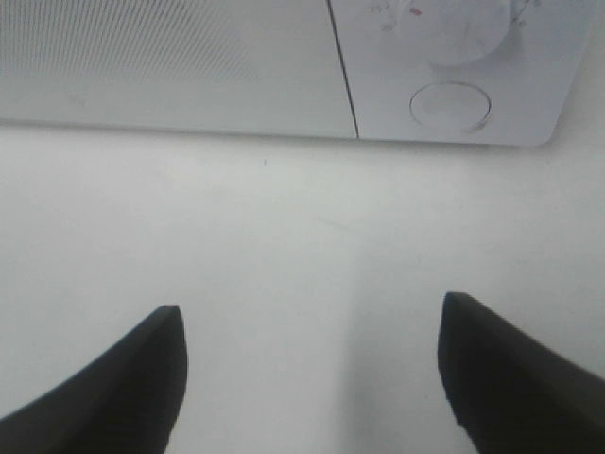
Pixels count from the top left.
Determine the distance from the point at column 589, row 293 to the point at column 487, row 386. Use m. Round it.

0.15

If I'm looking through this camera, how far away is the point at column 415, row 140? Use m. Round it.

0.25

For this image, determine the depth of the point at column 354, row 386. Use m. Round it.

0.21

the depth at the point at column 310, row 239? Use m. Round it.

0.25

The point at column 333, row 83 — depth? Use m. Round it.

0.23

